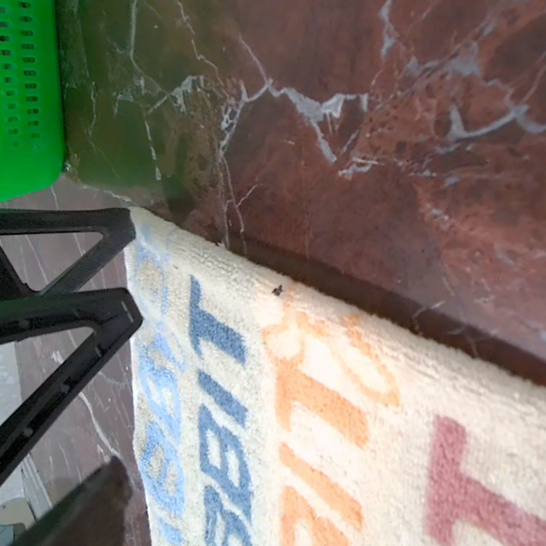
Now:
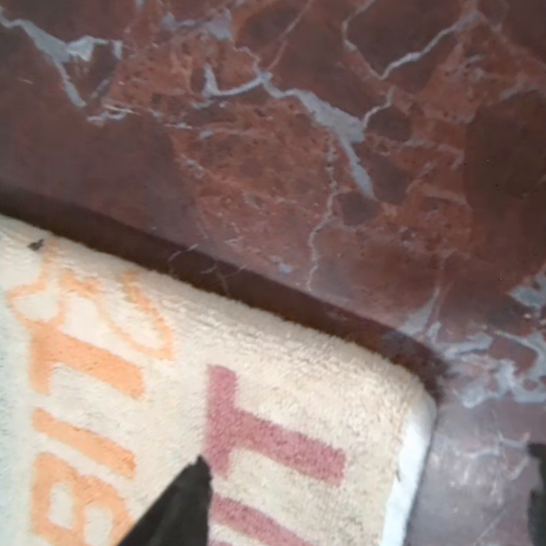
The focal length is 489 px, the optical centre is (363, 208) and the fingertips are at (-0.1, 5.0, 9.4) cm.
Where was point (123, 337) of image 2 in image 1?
[352, 380]
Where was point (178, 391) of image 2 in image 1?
[401, 444]
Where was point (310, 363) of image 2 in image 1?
out of view
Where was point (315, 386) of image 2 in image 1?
out of view
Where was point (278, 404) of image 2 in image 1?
[513, 475]
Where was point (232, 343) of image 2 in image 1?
[456, 397]
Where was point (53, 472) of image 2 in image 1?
[296, 507]
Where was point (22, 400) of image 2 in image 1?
[271, 433]
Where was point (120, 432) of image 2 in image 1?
[347, 480]
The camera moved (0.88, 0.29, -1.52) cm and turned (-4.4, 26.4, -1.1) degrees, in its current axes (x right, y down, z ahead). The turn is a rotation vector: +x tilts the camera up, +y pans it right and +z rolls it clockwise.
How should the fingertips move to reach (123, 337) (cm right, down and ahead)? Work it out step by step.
Match in image 1: (352, 380)
Lens distortion: small, but non-square pixels can throw off triangulation
Depth ≈ 13.8 cm
Right of the camera ≈ -6.8 cm
Down from the camera ≈ 3.4 cm
From the fingertips = (right, down, depth) − fingertips = (-6.8, 3.4, 13.8) − (-0.1, 5.0, 9.4) = (-6.7, -1.6, 4.4) cm
Between the fingers? no
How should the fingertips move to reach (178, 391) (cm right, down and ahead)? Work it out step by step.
Match in image 1: (401, 444)
Lens distortion: small, but non-square pixels can throw off triangulation
Depth ≈ 13.7 cm
Right of the camera ≈ -5.2 cm
Down from the camera ≈ 4.8 cm
From the fingertips = (right, down, depth) − fingertips = (-5.2, 4.8, 13.7) − (-0.1, 5.0, 9.4) = (-5.1, -0.2, 4.3) cm
Between the fingers? no
